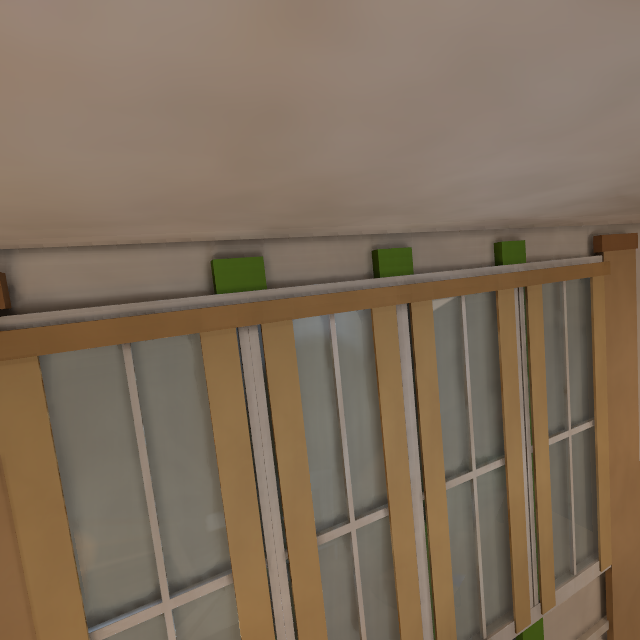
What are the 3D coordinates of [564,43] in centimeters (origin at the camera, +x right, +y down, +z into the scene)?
(22.2, -25.1, 32.6)

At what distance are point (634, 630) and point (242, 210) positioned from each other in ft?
12.431

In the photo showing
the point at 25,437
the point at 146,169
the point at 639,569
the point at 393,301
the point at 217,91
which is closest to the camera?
the point at 217,91

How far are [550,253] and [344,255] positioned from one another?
1343mm

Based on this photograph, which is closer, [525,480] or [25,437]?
[25,437]

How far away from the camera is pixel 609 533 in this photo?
90.87 inches

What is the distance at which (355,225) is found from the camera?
49.57 inches

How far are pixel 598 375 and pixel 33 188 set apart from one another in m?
2.734

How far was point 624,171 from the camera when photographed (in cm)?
85.9

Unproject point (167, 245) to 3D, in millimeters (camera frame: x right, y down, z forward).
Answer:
(-512, -250, 1206)

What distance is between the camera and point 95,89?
1.059 ft

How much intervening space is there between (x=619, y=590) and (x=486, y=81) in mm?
3420

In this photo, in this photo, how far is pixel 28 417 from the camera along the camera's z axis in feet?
3.304

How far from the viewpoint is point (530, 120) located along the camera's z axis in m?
0.494

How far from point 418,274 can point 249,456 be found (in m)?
1.017

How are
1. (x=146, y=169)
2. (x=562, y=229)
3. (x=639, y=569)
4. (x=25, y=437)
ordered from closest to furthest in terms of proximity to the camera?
(x=146, y=169), (x=25, y=437), (x=562, y=229), (x=639, y=569)

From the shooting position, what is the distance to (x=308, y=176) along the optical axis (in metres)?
0.643

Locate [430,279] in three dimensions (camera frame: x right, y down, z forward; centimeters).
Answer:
(49.6, -18.2, 161.2)

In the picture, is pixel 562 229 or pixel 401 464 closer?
pixel 401 464

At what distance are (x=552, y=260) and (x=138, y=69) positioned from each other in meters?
2.198

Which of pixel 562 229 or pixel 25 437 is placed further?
pixel 562 229

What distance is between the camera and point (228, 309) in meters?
1.223

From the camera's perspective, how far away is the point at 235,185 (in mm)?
651
